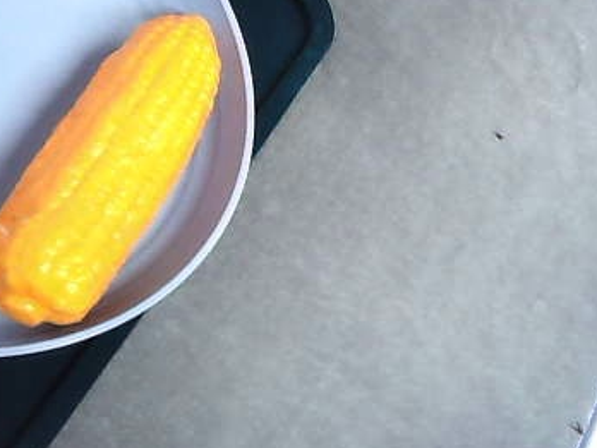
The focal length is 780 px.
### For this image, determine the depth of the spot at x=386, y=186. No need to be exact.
15 in

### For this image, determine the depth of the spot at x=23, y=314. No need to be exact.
11 in

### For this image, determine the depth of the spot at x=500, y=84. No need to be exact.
17 in

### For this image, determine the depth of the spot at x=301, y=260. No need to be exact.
14 in

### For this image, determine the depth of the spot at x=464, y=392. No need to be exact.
15 in

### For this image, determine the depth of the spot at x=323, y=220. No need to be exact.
14 in

